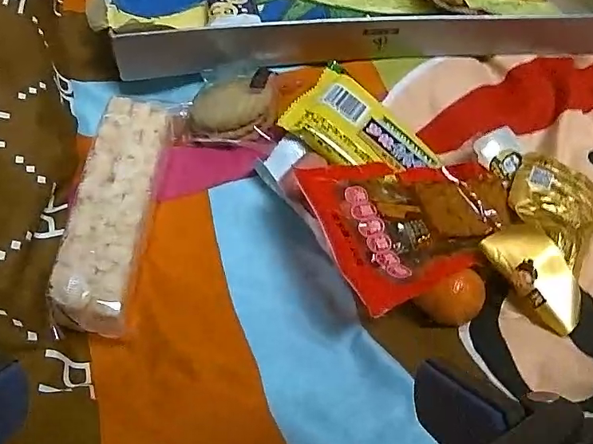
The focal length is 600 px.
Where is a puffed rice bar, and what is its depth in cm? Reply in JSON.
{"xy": [105, 228], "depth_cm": 26.5}
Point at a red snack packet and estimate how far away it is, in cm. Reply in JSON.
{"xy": [381, 225], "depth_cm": 27.1}
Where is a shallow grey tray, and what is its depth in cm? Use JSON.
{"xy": [145, 52], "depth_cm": 35.2}
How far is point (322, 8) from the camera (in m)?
0.41
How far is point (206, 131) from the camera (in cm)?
32.7
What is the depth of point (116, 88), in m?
0.39
